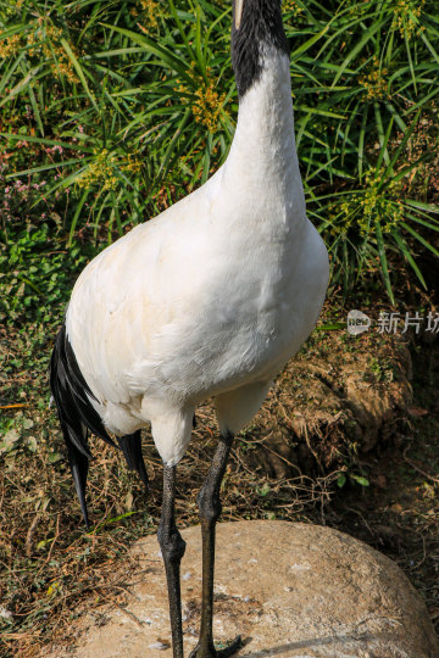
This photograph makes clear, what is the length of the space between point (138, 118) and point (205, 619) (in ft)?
11.0

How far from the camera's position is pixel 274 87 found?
430 centimetres

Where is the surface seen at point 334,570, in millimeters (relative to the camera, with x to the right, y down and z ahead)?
(363, 763, 6211)

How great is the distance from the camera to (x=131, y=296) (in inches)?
199

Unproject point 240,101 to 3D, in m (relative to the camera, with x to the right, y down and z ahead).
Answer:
(0.05, -0.52, 4.46)

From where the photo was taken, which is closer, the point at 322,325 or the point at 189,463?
the point at 189,463

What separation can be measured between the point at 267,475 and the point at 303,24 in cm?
220

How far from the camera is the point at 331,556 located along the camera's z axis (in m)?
6.34

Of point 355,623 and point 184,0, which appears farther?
point 184,0

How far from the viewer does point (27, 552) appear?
6849 mm

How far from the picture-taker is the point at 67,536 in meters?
7.05

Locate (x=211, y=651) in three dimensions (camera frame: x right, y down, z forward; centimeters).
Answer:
(-2, 91, 553)

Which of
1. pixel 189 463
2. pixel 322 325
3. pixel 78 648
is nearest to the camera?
pixel 78 648

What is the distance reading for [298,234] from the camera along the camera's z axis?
4.57 metres

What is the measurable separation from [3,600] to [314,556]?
104 cm

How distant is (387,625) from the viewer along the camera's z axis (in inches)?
233

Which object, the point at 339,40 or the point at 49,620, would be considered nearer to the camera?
the point at 49,620

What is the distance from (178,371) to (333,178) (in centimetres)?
445

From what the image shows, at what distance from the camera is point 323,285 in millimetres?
4993

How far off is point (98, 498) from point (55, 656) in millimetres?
1794

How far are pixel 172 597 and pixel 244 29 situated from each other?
1699 millimetres

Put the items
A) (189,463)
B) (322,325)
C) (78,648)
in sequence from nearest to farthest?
(78,648), (189,463), (322,325)

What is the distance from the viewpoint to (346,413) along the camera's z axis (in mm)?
8362
